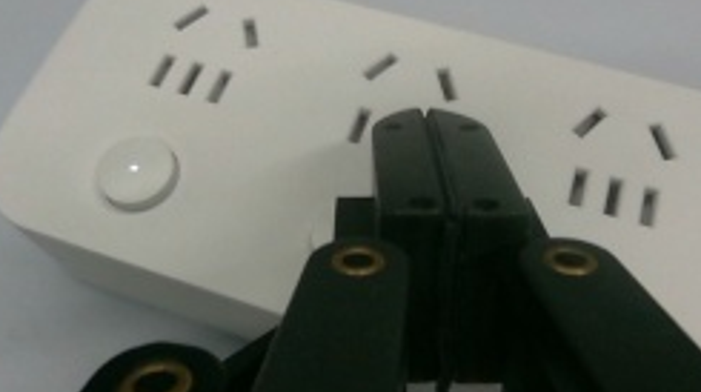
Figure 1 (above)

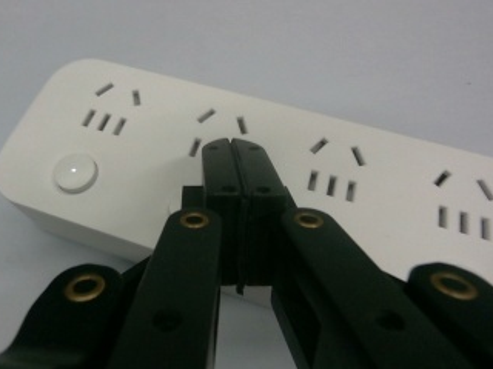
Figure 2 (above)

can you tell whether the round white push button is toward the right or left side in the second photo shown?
left
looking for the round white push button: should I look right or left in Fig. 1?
left
